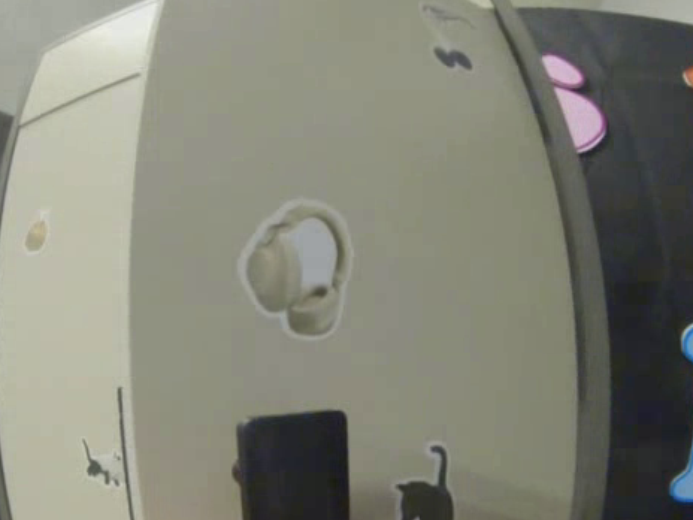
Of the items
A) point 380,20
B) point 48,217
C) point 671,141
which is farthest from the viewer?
point 671,141

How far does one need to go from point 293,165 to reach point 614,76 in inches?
30.20

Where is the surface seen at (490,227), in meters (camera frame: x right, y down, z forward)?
(0.051, -0.015, 0.167)

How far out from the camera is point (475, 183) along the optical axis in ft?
0.560

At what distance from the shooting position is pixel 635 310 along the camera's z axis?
58.1 cm

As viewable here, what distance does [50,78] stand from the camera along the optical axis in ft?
0.565

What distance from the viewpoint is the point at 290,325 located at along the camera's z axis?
0.448 feet

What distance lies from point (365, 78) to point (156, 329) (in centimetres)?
12.6

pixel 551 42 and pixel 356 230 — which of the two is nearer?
pixel 356 230

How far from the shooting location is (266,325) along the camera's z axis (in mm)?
134

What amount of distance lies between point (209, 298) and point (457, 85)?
0.138 m

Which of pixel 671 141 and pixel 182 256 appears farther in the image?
pixel 671 141

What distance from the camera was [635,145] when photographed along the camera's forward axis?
63.6 cm

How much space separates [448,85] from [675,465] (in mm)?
646

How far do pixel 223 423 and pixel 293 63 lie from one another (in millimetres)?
142

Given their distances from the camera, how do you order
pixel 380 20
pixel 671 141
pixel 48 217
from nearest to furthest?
pixel 48 217 < pixel 380 20 < pixel 671 141

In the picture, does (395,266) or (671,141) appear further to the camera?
(671,141)

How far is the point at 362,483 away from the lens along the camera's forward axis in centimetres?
12.7

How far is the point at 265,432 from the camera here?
101 millimetres

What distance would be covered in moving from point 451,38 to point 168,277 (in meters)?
0.169

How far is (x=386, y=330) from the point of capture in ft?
0.477

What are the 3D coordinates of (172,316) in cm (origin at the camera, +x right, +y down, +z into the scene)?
(-4.7, 1.6, 12.3)

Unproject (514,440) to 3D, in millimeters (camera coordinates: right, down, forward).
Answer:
(59, 67, 147)
